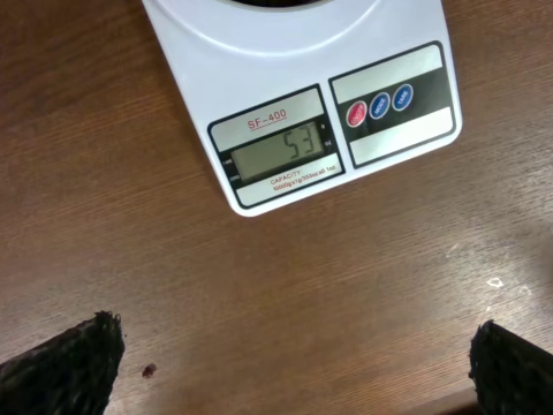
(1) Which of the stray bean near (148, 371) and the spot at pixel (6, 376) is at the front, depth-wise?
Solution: Pretty sure it's the spot at pixel (6, 376).
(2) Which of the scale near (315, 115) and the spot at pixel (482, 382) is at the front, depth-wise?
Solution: Pretty sure it's the spot at pixel (482, 382).
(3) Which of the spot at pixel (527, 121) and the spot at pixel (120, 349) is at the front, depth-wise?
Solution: Pretty sure it's the spot at pixel (120, 349).
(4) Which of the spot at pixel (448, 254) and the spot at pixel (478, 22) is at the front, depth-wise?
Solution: Pretty sure it's the spot at pixel (478, 22).
